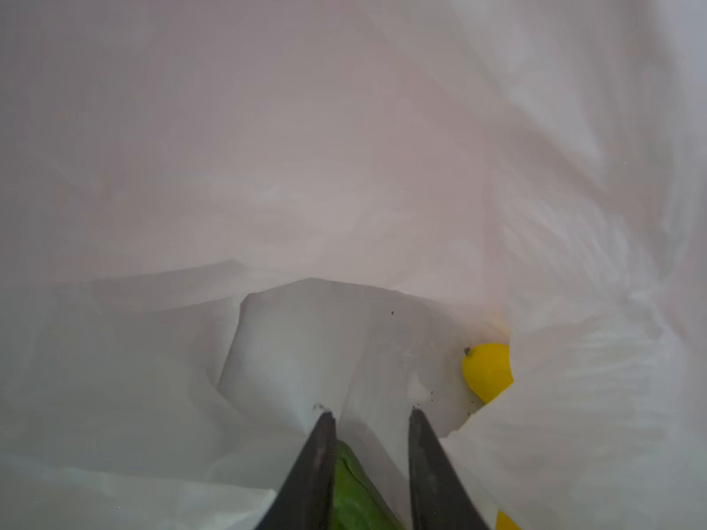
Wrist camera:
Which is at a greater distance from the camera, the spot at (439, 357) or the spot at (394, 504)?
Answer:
The spot at (439, 357).
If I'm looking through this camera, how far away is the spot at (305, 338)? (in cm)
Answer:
23.9 cm.
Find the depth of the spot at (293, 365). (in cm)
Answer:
23.0 cm.
